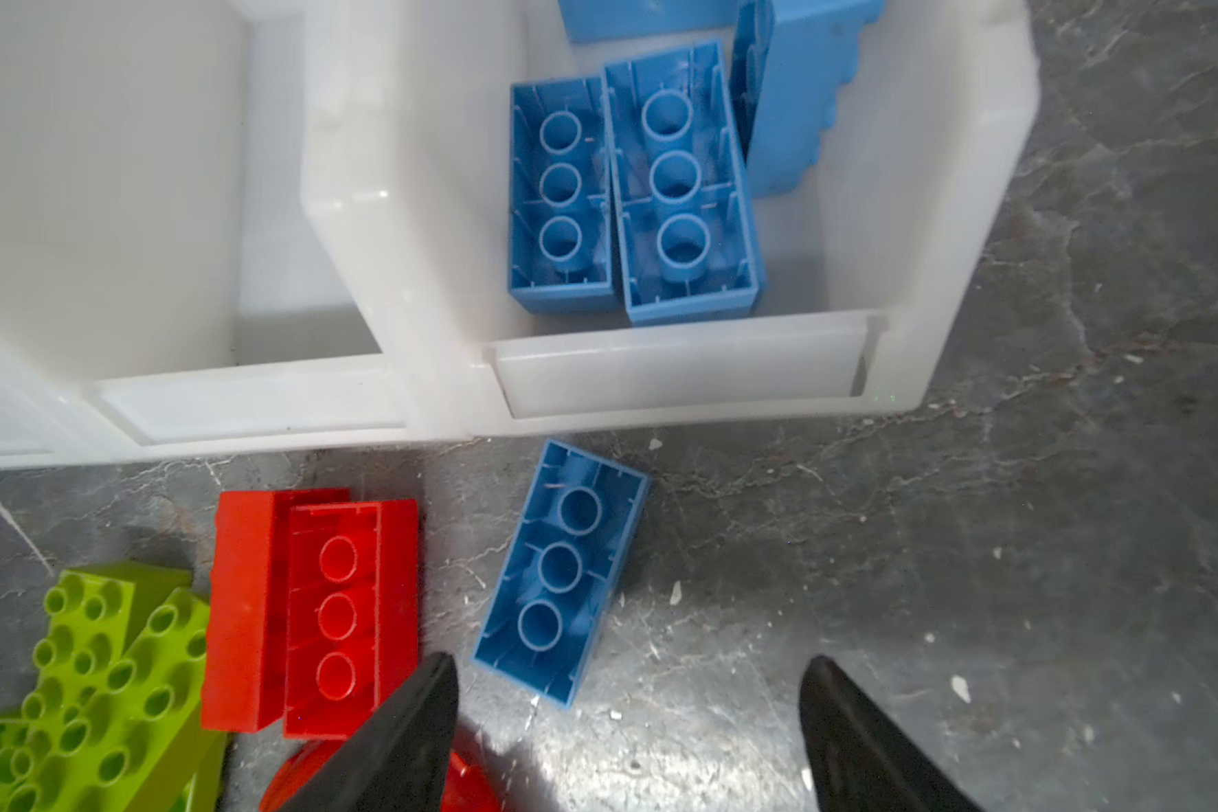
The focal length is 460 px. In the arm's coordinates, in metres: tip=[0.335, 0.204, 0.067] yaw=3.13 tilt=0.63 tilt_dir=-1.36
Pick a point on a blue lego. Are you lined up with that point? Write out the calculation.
Blue lego: pixel (588, 496)
Where the gripper would land if lowered straight down: (654, 605)
Gap right in the picture: about -0.017 m
Gap up in the picture: about 0.034 m
Picture right, in the arm's axes = (cos(yaw), sin(yaw)) = (cos(3.13), sin(3.13)) = (-1.000, 0.012)
Picture up, in the arm's axes = (-sin(yaw), cos(yaw)) = (-0.012, -1.000)
Move = gap right * picture right + gap up * picture up = -0.017 * (-1.000, 0.012) + 0.034 * (-0.012, -1.000) = (0.017, -0.034) m
Goal = tip + move = (0.335, 0.204) + (0.017, -0.034) = (0.352, 0.170) m
Length of the move = sqrt(0.017^2 + (-0.034)^2) = 0.038 m
Lined up (within 0.02 m)? 0.038 >= 0.02, so no
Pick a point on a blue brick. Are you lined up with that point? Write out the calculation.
Blue brick: pixel (560, 213)
Where the gripper would land if lowered straight down: (654, 605)
Gap right in the picture: about -0.025 m
Gap up in the picture: about 0.113 m
Picture right, in the arm's axes = (cos(yaw), sin(yaw)) = (cos(3.13), sin(3.13)) = (-1.000, 0.012)
Picture up, in the arm's axes = (-sin(yaw), cos(yaw)) = (-0.012, -1.000)
Move = gap right * picture right + gap up * picture up = -0.025 * (-1.000, 0.012) + 0.113 * (-0.012, -1.000) = (0.024, -0.113) m
Goal = tip + move = (0.335, 0.204) + (0.024, -0.113) = (0.359, 0.091) m
Length of the move = sqrt(0.024^2 + (-0.113)^2) = 0.116 m
Lined up (within 0.02 m)? 0.116 >= 0.02, so no
